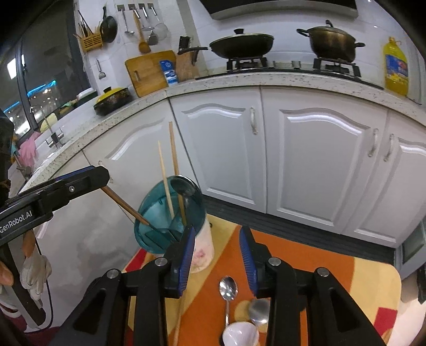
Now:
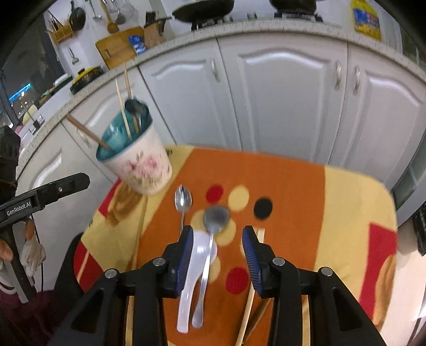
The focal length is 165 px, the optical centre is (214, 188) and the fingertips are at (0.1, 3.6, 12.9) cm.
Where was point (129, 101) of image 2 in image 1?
[179, 182]
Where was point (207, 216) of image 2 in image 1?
[251, 306]
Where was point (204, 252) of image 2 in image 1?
[246, 335]
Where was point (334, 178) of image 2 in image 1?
[360, 269]
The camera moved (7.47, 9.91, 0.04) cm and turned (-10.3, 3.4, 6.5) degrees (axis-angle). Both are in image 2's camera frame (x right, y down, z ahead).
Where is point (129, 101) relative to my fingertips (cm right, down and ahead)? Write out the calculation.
Match in image 1: (179, 182)
Lens distortion: too large to triangulate
Depth: about 21.6 cm
Right of the camera: about -13.9 cm
Down from the camera: about -14.5 cm
Offset = (right, down, depth) - fingertips = (-13.9, -14.5, 21.6) - (0.1, 3.6, 12.9) = (-14.0, -18.1, 8.7) cm
If I closed now, would that point be between the fingertips? no
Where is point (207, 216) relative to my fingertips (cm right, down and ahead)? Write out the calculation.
Match in image 1: (251, 306)
Lens distortion: too large to triangulate
Depth: about 23.5 cm
Right of the camera = (x - centre x) * depth / focal length = (207 - 214) * 23.5 / 165 = -1.0 cm
Down from the camera = (y - centre y) * depth / focal length = (216 - 188) * 23.5 / 165 = 4.0 cm
Offset = (right, down, depth) - fingertips = (-1.0, 4.0, 23.5) - (0.1, 3.6, 12.9) = (-1.1, 0.4, 10.6) cm
If I closed now, would that point be between the fingertips? no
